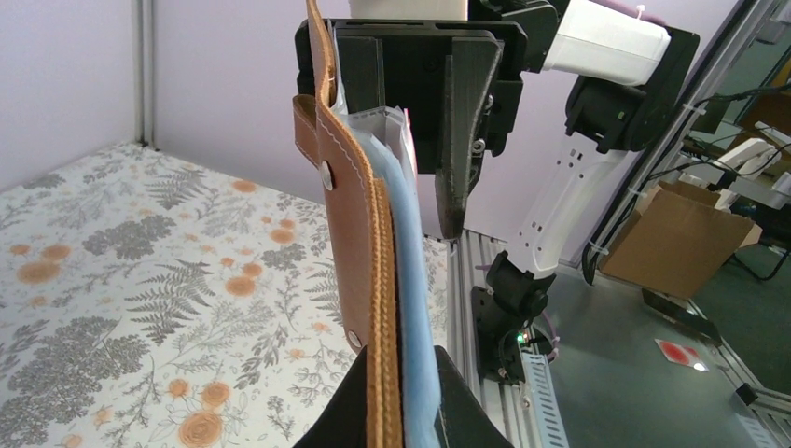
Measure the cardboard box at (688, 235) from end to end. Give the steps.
True size ≈ 25.2 cm
Edges: (654, 289), (716, 194)
Size in pixels = √((716 − 654)² + (289 − 194)²) = 113 px
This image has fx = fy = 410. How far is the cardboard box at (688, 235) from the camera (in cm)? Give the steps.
Distance = focal length × true size ÷ size in pixels = 410 × 25.2 ÷ 113 = 91.4 cm
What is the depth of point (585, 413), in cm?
57.0
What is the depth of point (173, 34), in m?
0.774
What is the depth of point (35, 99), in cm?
60.4
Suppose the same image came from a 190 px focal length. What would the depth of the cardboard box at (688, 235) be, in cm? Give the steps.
Distance = focal length × true size ÷ size in pixels = 190 × 25.2 ÷ 113 = 42.4 cm
